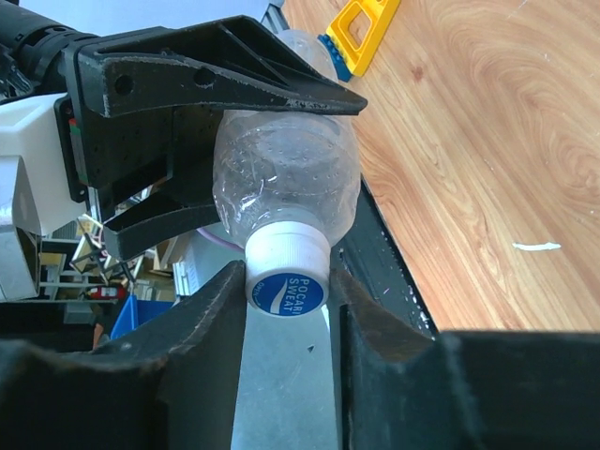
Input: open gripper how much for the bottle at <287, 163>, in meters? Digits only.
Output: 0.056
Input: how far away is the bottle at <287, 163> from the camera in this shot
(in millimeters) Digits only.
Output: 160
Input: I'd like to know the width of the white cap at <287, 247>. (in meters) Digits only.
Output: 0.027
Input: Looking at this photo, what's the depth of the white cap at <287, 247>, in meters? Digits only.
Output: 0.132
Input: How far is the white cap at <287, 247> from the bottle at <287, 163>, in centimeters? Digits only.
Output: 4.2
